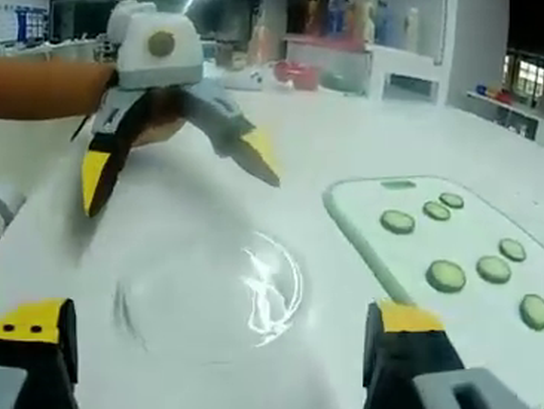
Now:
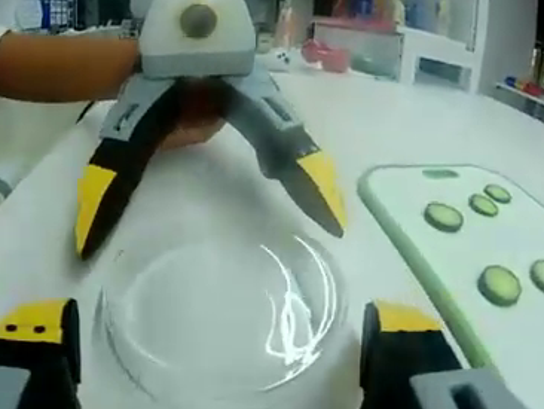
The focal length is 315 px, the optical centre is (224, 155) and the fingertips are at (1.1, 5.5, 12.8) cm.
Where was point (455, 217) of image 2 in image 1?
[408, 222]
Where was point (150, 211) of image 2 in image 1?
[132, 210]
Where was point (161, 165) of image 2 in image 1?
[137, 165]
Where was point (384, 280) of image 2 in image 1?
[344, 273]
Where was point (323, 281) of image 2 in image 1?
[292, 273]
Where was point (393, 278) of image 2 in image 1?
[353, 272]
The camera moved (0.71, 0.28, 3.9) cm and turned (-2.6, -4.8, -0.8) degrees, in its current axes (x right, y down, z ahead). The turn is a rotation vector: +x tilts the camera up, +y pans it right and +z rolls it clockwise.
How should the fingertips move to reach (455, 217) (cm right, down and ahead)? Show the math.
Same point in image 1: (408, 222)
Lens distortion: too large to triangulate
Estimated depth ≈ 17.5 cm
Right of the camera ≈ 16.3 cm
Down from the camera ≈ 4.4 cm
Offset = (right, down, depth) - fingertips = (16.3, 4.4, 17.5) - (1.1, 5.5, 12.8) = (15.2, -1.1, 4.7) cm
Between the fingers? no
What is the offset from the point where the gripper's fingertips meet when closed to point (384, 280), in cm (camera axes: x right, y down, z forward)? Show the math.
Same point in image 1: (344, 273)
Lens distortion: too large to triangulate
Estimated depth ≈ 14.5 cm
Right of the camera ≈ 8.6 cm
Down from the camera ≈ 6.8 cm
Offset = (right, down, depth) - fingertips = (8.6, 6.8, 14.5) - (1.1, 5.5, 12.8) = (7.5, 1.3, 1.7) cm
Between the fingers? no
